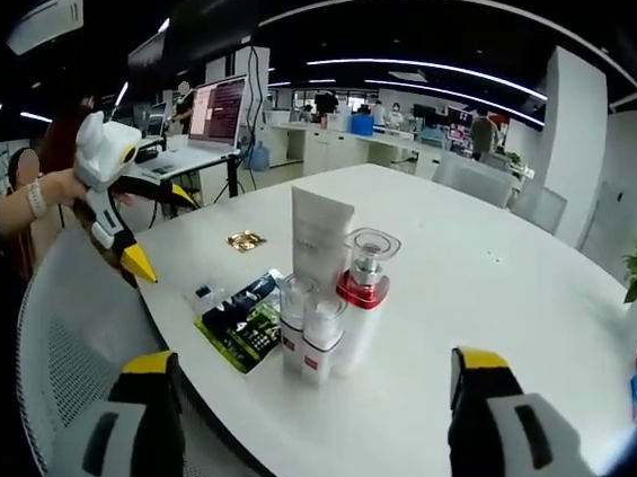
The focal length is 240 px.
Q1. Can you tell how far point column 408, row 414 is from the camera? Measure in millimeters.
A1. 187 mm, roughly.

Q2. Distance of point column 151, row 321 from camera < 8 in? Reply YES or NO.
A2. NO

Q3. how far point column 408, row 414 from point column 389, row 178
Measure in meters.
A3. That's roughly 0.922 m.

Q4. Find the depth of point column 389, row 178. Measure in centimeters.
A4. Around 96.9 cm.

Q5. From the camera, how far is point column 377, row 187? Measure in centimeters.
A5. The camera is 83.1 cm from point column 377, row 187.

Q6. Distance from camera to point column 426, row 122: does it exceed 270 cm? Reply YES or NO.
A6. YES

